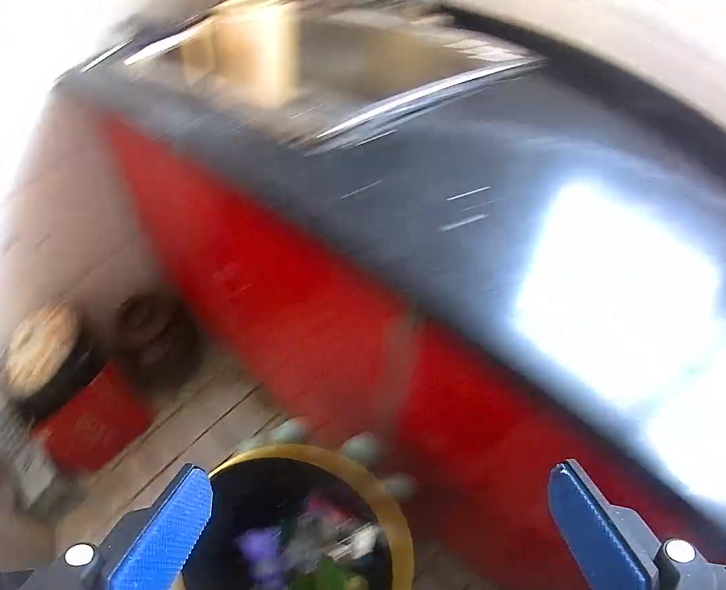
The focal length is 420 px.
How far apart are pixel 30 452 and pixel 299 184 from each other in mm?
956

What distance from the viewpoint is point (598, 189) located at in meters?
0.282

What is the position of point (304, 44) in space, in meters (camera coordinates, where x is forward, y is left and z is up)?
(0.625, 0.101, 0.434)

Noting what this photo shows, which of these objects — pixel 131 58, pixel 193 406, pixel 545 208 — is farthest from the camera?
pixel 193 406

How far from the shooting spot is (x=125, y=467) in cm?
84.5

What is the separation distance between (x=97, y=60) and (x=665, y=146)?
865mm

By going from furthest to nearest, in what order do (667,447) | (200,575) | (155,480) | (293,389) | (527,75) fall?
(155,480) > (293,389) > (527,75) > (200,575) > (667,447)

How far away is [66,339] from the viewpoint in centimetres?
69.3

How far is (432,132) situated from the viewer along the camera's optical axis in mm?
315

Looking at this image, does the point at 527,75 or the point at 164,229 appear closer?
the point at 527,75

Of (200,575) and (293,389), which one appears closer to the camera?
(200,575)

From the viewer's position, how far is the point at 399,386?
15.46 inches

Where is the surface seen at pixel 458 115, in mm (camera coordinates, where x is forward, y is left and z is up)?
(339, -81, 160)

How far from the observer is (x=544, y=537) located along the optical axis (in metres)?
0.357

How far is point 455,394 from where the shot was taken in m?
0.323

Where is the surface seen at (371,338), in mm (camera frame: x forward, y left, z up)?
(374, -8, -39)

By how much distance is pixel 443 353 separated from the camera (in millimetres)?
303

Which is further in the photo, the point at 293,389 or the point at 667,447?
the point at 293,389

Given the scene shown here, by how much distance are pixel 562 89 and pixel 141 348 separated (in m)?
0.923

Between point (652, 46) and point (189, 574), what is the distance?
33.95 inches

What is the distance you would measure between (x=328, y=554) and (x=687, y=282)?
1.631 ft

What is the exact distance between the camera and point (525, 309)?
0.205 metres

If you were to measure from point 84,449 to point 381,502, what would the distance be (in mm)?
772
